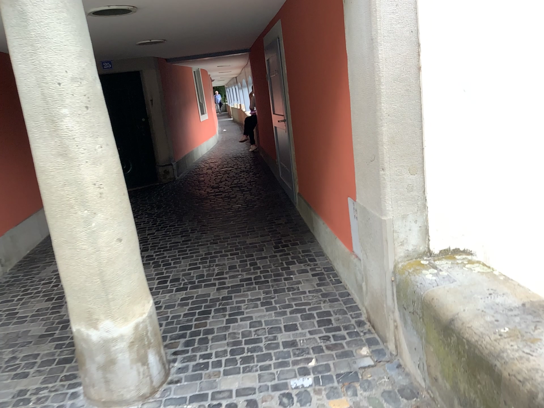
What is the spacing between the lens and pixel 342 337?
2.65 metres

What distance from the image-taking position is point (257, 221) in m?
4.96

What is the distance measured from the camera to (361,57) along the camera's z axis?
2172 mm

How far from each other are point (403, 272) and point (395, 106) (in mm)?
801

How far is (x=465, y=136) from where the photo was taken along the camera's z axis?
225 centimetres

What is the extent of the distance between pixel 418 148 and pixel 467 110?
0.30 meters

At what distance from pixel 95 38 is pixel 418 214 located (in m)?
3.96

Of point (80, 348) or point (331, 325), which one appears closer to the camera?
point (80, 348)

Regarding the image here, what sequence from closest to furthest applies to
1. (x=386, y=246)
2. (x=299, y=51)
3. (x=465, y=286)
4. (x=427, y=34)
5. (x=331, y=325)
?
1. (x=465, y=286)
2. (x=427, y=34)
3. (x=386, y=246)
4. (x=331, y=325)
5. (x=299, y=51)

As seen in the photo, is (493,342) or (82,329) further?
(82,329)

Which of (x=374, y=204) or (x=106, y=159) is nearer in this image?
(x=106, y=159)

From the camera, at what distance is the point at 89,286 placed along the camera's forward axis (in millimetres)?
2221

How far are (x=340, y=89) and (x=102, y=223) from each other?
1.61 m

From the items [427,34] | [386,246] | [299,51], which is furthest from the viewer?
[299,51]

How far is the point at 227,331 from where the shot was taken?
2.87 meters

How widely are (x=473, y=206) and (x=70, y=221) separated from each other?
199cm

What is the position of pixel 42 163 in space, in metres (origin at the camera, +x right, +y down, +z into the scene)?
(-1.07, -0.19, 2.16)

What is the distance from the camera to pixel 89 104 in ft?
6.76

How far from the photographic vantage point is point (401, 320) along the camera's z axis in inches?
89.2

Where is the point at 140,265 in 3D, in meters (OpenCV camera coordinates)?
(-0.66, 0.32, 2.35)

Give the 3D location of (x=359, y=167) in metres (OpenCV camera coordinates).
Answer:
(0.50, -0.20, 2.45)

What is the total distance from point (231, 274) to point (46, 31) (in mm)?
2269

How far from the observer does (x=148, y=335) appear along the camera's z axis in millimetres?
2412
